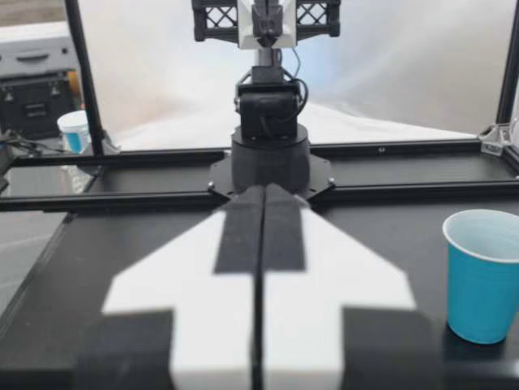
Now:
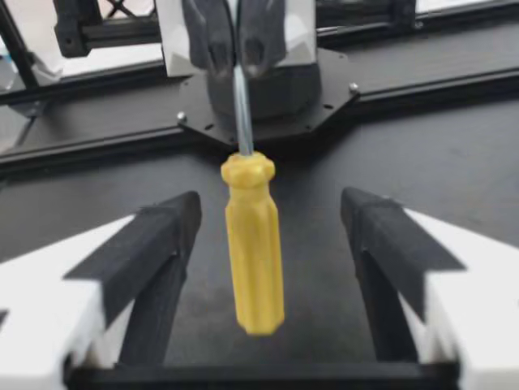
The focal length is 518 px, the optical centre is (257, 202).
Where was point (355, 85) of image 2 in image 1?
[332, 179]
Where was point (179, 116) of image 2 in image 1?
[209, 184]
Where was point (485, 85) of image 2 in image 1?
[420, 191]
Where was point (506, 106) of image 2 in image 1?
[432, 206]
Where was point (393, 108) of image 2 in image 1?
[357, 198]
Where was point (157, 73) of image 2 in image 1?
[192, 157]
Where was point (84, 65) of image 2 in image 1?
[138, 145]
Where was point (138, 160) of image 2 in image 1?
[176, 210]
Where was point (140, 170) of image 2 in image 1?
[177, 216]
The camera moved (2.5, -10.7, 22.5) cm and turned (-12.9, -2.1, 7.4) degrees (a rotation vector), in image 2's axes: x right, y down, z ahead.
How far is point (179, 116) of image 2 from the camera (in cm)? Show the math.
Match in image 1: (209, 184)
Lens distortion: small
With the camera's turn undone = (209, 184) rotated by (12.9, 2.1, -7.4) degrees = (217, 70)
Shift in y = 70 − 116 = -46 px
Pixels from centre = 70 − 202 = -132 px
Depth = (focal length × move down − pixels from centre × move ahead) ÷ shift = (518 × (-10.7) − (-132) × 22.5) ÷ (-46) = (-5542.6 − (-2970)) ÷ (-46) = -2572.6 ÷ (-46) = 55.9 cm
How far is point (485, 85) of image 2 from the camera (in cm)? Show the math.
Match in image 1: (420, 191)
Lens distortion: small
With the camera's turn undone = (420, 191) rotated by (12.9, 2.1, -7.4) degrees = (437, 48)
Shift in x = 437 − 485 = -48 px
Pixels from centre = 437 − 257 = 180 px
Depth = (focal length × move right − pixels from centre × move ahead) ÷ shift = (518 × 2.5 − 180 × 22.5) ÷ (-48) = (1295 − 4050) ÷ (-48) = -2755 ÷ (-48) = 57.4 cm
